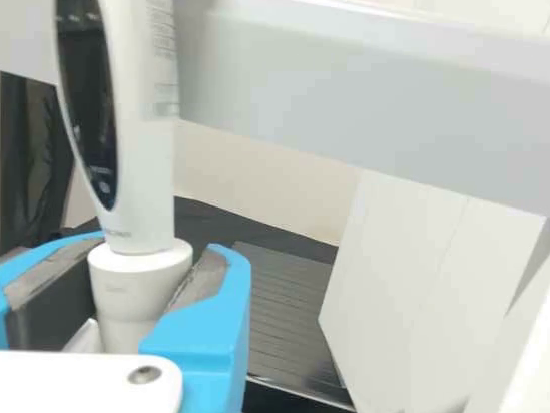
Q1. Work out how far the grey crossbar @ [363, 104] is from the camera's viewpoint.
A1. 13.8 cm

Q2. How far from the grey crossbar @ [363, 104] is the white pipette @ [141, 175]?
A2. 7.0 cm

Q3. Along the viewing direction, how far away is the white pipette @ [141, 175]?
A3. 11.7 cm

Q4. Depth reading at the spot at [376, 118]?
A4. 13.7 cm

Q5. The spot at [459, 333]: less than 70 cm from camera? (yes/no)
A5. yes

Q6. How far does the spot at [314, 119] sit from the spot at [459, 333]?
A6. 19.2 cm

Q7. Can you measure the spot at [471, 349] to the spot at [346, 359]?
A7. 18.6 cm

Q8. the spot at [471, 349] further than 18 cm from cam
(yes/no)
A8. yes

